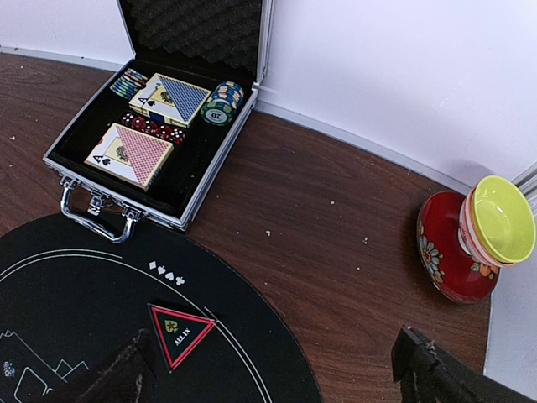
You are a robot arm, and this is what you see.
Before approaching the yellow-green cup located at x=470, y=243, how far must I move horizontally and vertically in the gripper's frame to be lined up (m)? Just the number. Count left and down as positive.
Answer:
-0.229, +0.071
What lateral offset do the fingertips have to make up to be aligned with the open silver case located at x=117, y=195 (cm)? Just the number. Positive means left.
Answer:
+15.9
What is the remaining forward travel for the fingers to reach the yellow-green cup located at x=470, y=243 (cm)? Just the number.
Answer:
16.9
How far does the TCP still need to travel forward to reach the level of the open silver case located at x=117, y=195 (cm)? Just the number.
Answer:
17.6
